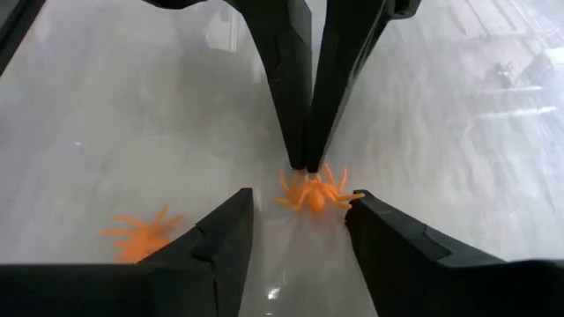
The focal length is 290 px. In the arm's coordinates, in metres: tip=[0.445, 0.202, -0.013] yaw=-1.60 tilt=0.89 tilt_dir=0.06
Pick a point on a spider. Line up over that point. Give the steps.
Spider: pixel (314, 190)
Where the gripper would land: (307, 206)
Error right in the picture ≈ 0.003 m
Error up in the picture ≈ 0.002 m
Picture right, in the arm's axes = (cos(yaw), sin(yaw)) = (cos(-1.60), sin(-1.60)) = (-0.029, -1.000)
Picture up, in the arm's axes = (-sin(yaw), cos(yaw)) = (1.000, -0.029)
Move = error right × picture right + error up × picture up = 0.003 × (-0.029, -1.000) + 0.002 × (1.000, -0.029) = (0.002, -0.003) m
New position = tip + move = (0.445, 0.202) + (0.002, -0.003) = (0.447, 0.199) m
Length of the move = √(0.002² + (-0.003)²) = 0.004 m
Lined up before moving (within 0.02 m)? 0.004 < 0.02, so yes
